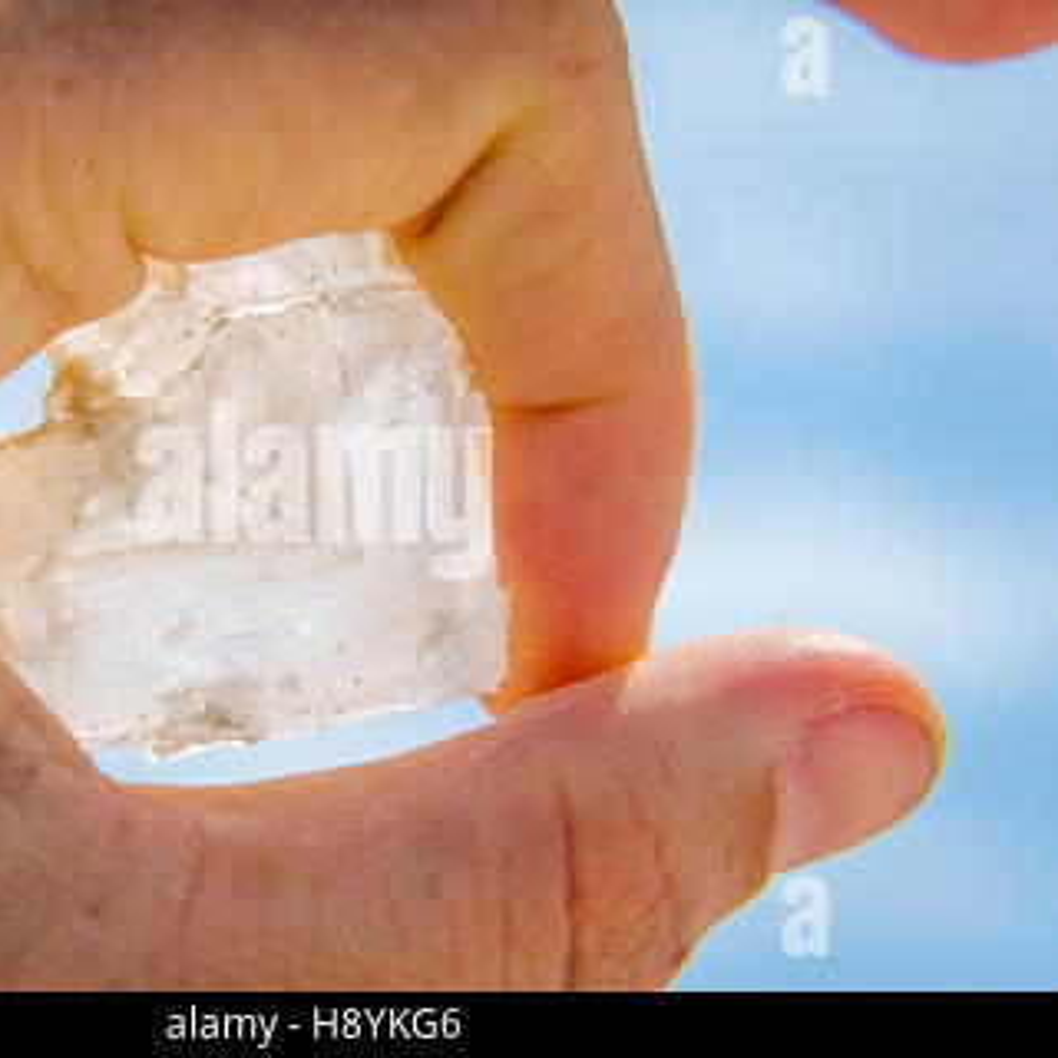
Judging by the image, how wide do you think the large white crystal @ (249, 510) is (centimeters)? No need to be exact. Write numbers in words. Four centimetres
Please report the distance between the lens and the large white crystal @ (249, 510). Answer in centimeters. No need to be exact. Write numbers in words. Seventeen centimetres
